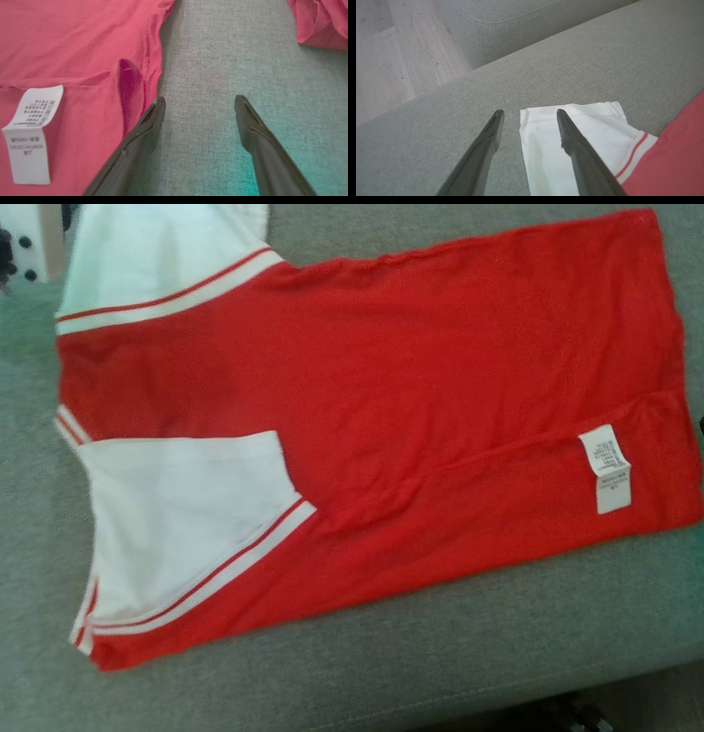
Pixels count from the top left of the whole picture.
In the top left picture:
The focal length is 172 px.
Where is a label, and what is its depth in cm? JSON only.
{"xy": [30, 133], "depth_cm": 9.5}
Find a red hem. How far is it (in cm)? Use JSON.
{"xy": [78, 82], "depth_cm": 11.7}
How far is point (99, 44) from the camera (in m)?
0.138
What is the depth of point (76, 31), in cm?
14.5
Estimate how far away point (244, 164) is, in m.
0.100
